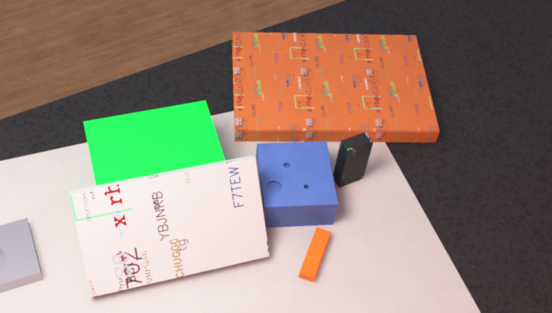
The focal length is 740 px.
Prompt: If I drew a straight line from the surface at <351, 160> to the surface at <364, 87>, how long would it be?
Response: about 14 cm

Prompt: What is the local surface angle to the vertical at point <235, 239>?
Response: about 40 deg

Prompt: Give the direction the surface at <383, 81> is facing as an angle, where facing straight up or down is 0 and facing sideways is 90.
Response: about 0 deg

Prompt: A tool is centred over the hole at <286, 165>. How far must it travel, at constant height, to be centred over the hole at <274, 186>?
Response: about 3 cm

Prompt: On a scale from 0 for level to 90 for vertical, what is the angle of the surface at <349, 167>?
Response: about 90 deg

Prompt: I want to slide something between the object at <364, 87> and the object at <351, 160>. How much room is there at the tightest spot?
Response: about 4 cm

